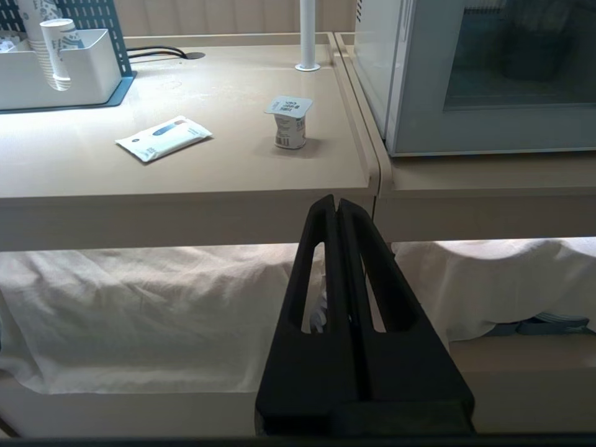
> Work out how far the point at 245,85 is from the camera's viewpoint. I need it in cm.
around 85.0 cm
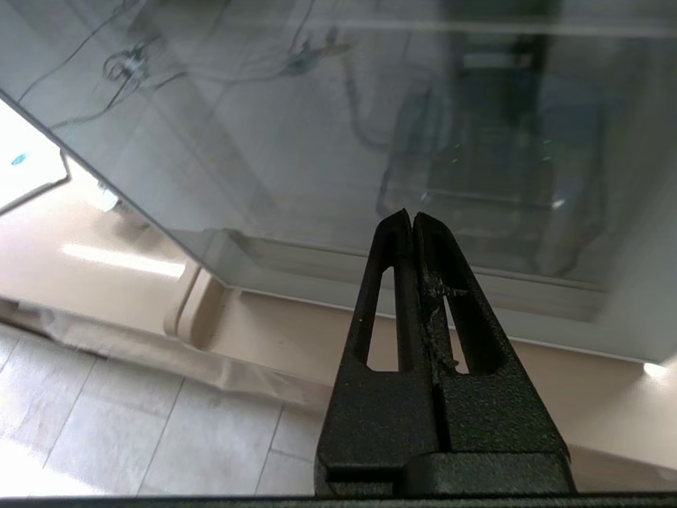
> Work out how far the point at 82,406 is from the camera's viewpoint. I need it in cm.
around 152.1 cm
